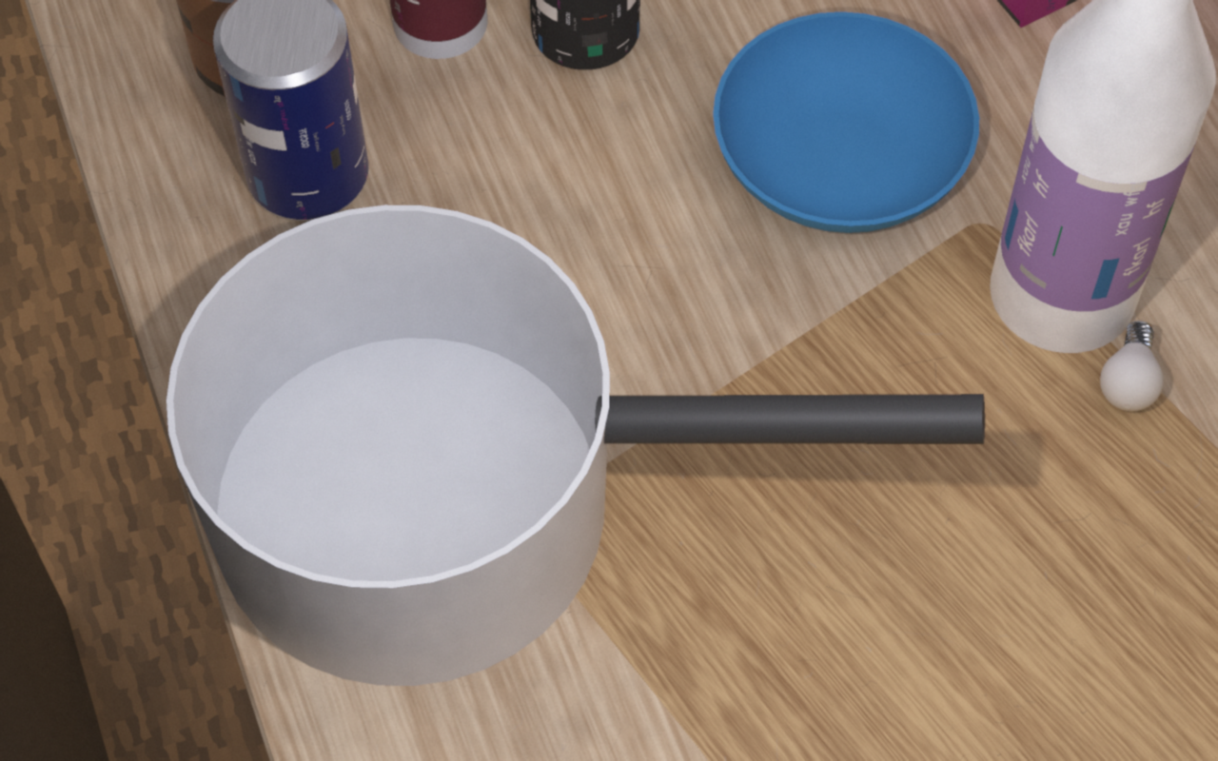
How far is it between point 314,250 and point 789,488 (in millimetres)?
261

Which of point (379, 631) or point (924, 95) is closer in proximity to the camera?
point (379, 631)

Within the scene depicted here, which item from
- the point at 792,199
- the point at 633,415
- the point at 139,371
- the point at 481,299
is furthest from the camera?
the point at 139,371

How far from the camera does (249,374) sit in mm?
1137

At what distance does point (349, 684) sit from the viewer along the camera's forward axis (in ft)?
3.585

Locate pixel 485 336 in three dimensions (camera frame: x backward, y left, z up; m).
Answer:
(-1.169, 0.062, 0.022)

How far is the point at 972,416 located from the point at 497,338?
0.274m

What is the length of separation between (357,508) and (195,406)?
101 millimetres

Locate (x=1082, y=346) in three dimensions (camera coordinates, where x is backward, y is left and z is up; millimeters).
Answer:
(-1178, -242, 17)

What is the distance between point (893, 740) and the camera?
1.077 meters

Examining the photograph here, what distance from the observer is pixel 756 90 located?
49.13 inches

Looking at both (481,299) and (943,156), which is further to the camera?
(943,156)

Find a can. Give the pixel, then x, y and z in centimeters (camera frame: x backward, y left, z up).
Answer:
(293, 105), at (-113.7, 15.5, 13.6)

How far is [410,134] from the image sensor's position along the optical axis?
1255mm

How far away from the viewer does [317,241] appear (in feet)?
3.601

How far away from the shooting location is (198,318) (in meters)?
1.061

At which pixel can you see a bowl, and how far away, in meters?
[846, 121], 1.253 meters

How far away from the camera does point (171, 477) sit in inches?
83.19

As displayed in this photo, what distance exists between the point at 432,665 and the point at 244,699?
3.178 feet
